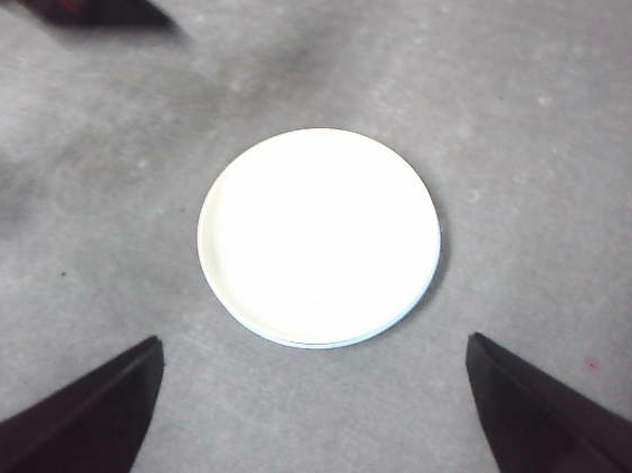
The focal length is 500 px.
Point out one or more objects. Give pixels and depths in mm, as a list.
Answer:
- white plate (317,238): 453 mm
- desk (552,110): 500 mm

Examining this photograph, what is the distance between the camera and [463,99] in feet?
1.708

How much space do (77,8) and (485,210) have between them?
35.2cm

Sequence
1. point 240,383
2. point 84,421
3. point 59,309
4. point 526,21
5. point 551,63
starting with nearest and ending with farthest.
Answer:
point 84,421, point 240,383, point 59,309, point 551,63, point 526,21

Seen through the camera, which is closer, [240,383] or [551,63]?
[240,383]

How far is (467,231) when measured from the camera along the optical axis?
446mm

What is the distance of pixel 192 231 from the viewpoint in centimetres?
47.6

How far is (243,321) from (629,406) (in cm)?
28.8

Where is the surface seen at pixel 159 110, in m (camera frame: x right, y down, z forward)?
(-0.173, -0.139, 0.556)

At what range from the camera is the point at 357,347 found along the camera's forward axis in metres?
0.405

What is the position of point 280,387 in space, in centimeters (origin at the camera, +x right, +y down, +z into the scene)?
(-2.8, 11.9, 39.7)

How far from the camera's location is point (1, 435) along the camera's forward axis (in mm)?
79

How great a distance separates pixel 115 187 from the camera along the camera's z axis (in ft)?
1.670

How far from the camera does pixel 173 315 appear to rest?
0.437 meters

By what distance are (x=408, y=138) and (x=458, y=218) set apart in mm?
103

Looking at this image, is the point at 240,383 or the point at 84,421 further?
the point at 240,383

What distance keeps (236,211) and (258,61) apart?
0.689 feet

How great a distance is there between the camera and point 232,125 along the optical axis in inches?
21.06
